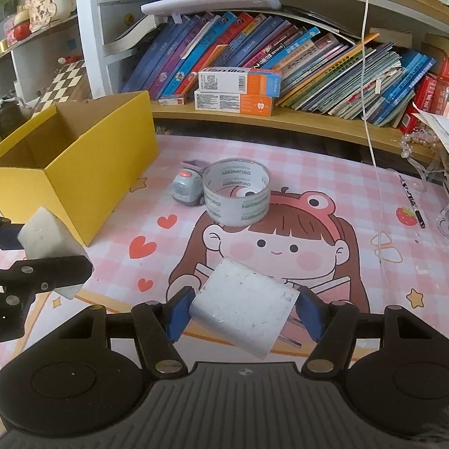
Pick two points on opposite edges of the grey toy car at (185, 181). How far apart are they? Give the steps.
Physical span ≈ 3.6 cm
Edges: (174, 179), (202, 184)
Apparent span = √((202 − 174)² + (184 − 179)²) = 28 px
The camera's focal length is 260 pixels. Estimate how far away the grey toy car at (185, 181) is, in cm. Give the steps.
Distance from the camera = focal length × physical span ÷ apparent span = 260 × 3.6 ÷ 28 = 33.4 cm
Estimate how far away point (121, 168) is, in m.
0.32
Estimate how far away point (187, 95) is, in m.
0.48
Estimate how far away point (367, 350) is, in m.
0.20
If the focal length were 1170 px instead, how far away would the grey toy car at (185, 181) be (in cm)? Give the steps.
Distance from the camera = focal length × physical span ÷ apparent span = 1170 × 3.6 ÷ 28 = 150.4 cm
